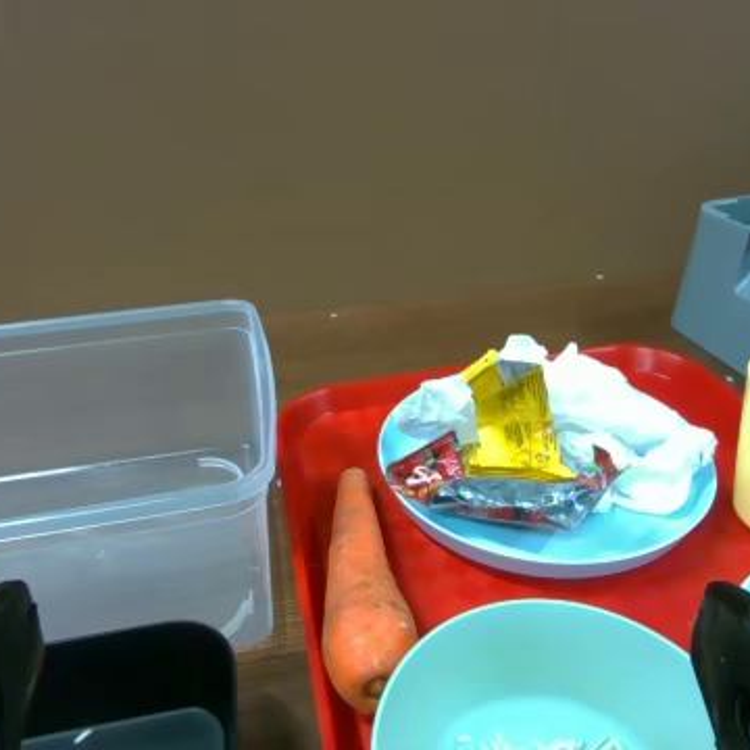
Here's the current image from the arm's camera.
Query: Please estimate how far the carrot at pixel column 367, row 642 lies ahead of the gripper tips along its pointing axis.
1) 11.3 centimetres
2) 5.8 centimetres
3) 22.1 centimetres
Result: 1
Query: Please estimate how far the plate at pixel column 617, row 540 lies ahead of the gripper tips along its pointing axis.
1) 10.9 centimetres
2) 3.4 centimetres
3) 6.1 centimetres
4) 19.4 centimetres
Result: 4
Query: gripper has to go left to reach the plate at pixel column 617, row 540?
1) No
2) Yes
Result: 1
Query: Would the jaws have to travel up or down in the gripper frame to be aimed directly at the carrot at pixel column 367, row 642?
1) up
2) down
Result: 2
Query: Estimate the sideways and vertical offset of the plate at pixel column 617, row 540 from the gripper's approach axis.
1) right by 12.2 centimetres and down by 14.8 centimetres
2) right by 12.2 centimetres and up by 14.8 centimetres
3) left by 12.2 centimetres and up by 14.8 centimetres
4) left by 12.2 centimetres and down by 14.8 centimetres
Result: 1
